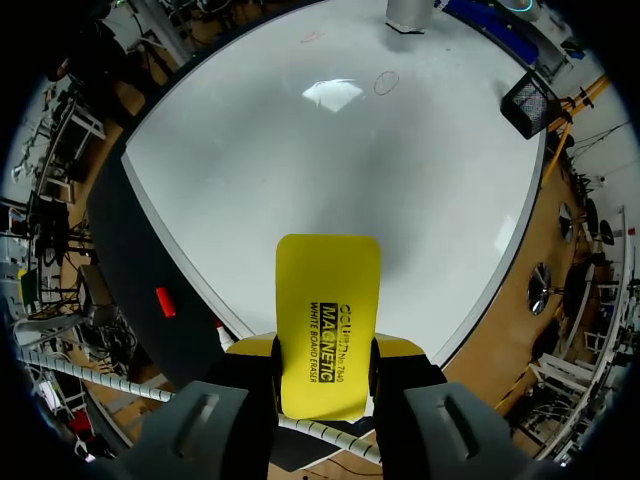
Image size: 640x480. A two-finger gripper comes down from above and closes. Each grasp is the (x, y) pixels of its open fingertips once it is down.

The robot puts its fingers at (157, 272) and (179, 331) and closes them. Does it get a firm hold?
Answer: Yes

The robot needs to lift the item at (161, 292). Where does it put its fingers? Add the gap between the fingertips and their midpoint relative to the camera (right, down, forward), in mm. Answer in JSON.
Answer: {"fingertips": [[158, 276], [178, 327]], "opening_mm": 70, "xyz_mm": [-196, 71, 201]}

